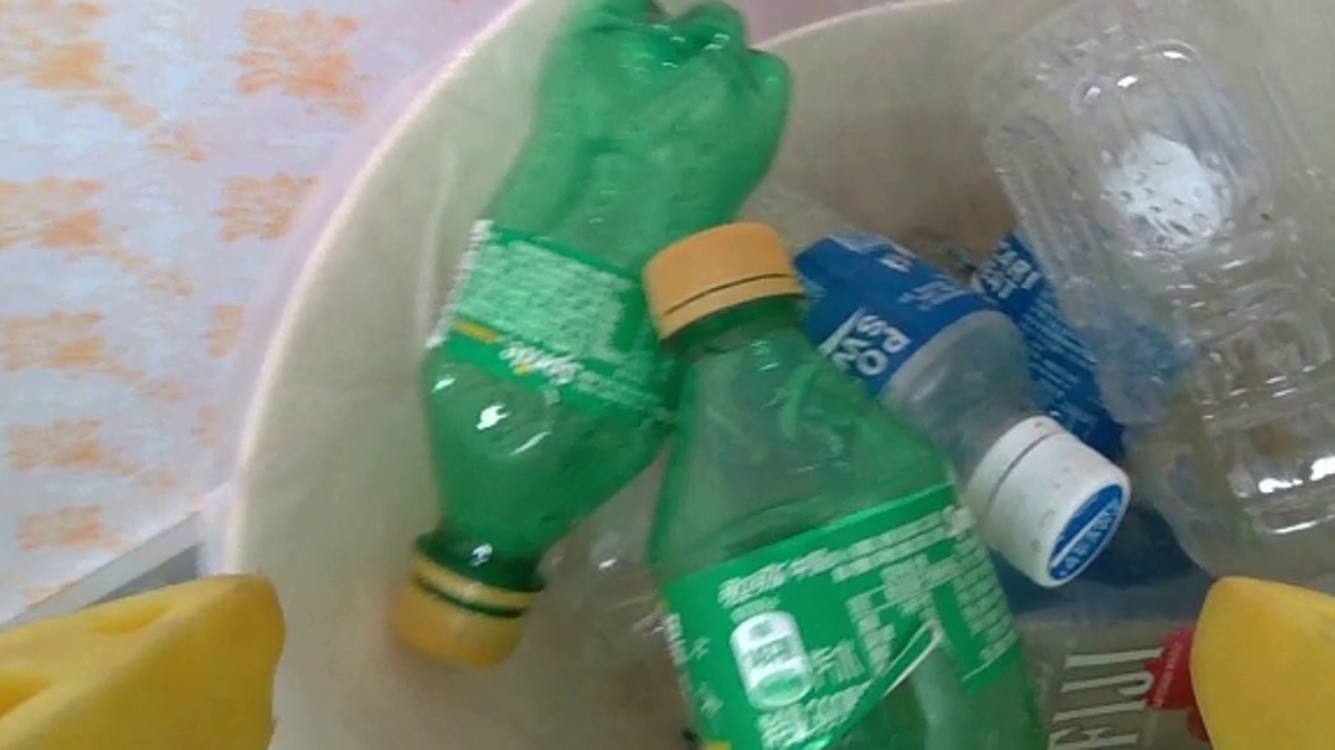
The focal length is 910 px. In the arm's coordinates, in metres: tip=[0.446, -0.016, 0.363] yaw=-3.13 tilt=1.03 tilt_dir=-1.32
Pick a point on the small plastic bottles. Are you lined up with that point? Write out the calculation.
Small plastic bottles: pixel (834, 625)
Going straight down, the gripper lands at: (882, 685)
Error right in the picture ≈ -0.006 m
Error up in the picture ≈ 0.008 m
Picture right, in the arm's axes = (cos(yaw), sin(yaw)) = (cos(-3.13), sin(-3.13)) = (-1.000, -0.012)
Picture up, in the arm's axes = (-sin(yaw), cos(yaw)) = (0.012, -1.000)
Move = error right * picture right + error up * picture up = -0.006 * (-1.000, -0.012) + 0.008 * (0.012, -1.000) = (0.006, -0.008) m
Target = tip + move = (0.446, -0.016) + (0.006, -0.008) = (0.452, -0.024) m
Length of the move = sqrt(0.006^2 + (-0.008)^2) = 0.010 m
Lined up (within 0.02 m)? 0.010 < 0.02, so yes
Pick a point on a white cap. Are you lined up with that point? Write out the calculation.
White cap: pixel (1048, 498)
Going straight down, the gripper lands at: (882, 685)
Error right in the picture ≈ 0.027 m
Error up in the picture ≈ 0.039 m
Picture right, in the arm's axes = (cos(yaw), sin(yaw)) = (cos(-3.13), sin(-3.13)) = (-1.000, -0.012)
Picture up, in the arm's axes = (-sin(yaw), cos(yaw)) = (0.012, -1.000)
Move = error right * picture right + error up * picture up = 0.027 * (-1.000, -0.012) + 0.039 * (0.012, -1.000) = (-0.027, -0.039) m
Target = tip + move = (0.446, -0.016) + (-0.027, -0.039) = (0.419, -0.055) m
Length of the move = sqrt((-0.027)^2 + (-0.039)^2) = 0.047 m
Lined up (within 0.02 m)? 0.047 >= 0.02, so no
